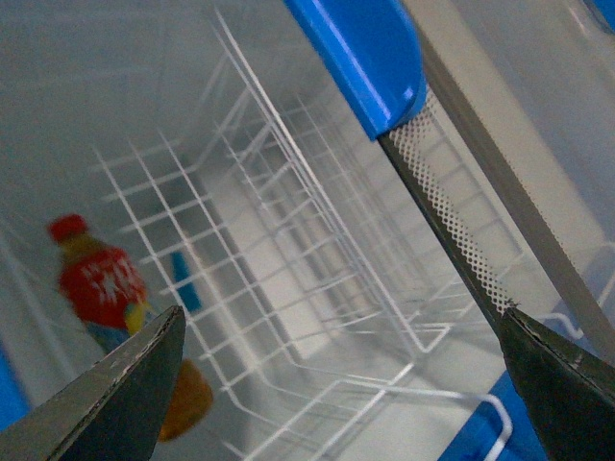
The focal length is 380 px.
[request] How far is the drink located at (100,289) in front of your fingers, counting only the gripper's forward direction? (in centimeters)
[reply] Estimated 19.1 centimeters.
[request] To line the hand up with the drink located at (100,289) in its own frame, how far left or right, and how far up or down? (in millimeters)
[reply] To line the gripper up with the drink located at (100,289) in its own frame, it should move 192 millimeters left and 140 millimeters down.
